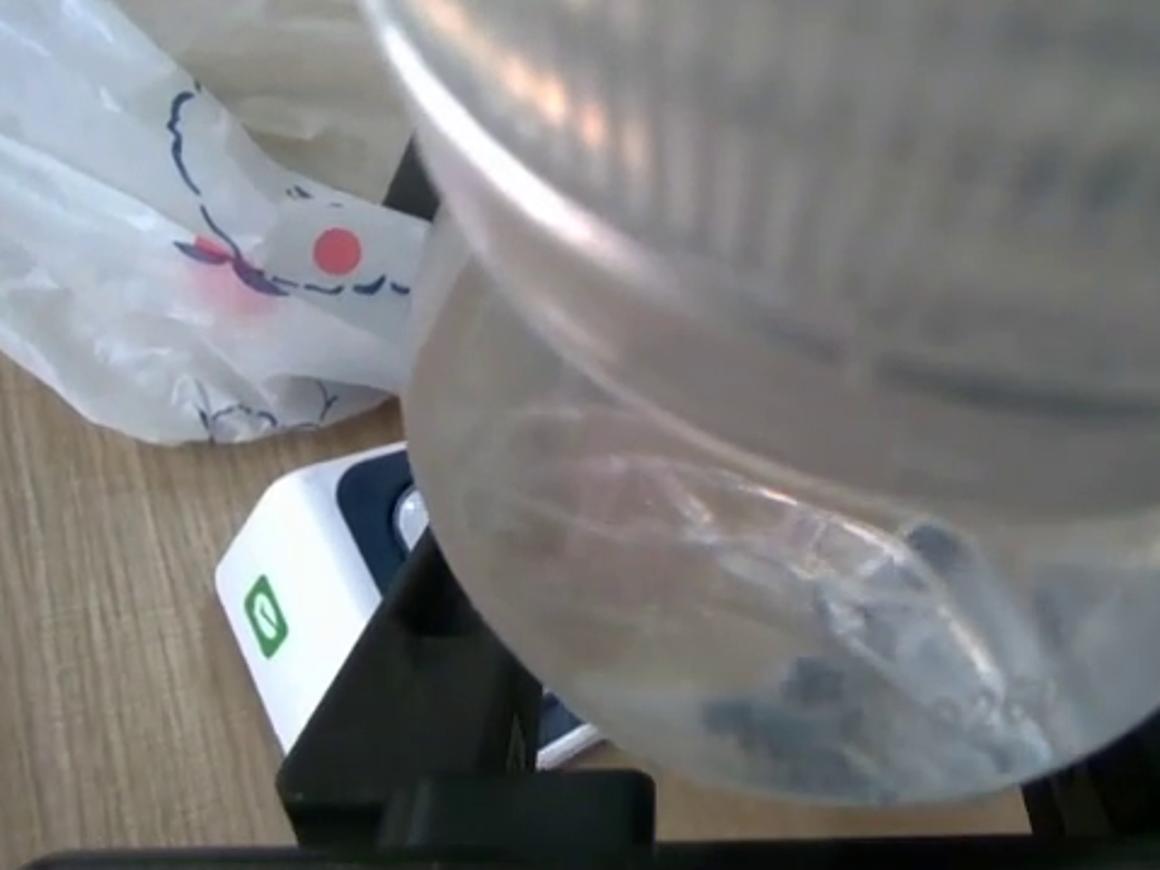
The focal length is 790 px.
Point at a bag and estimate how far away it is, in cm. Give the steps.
Location: (187, 279)
Opposite edges: (31, 369), (217, 103)
Size in the image = √((217 − 31)² + (369 − 103)²) = 325 px
Actual size ≈ 9.0 cm
Depth = focal length × actual size / size in the image = 790 × 9.0 / 325 = 21.9 cm
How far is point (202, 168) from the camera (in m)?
0.214
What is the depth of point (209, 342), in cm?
21.9
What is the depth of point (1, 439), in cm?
21.1
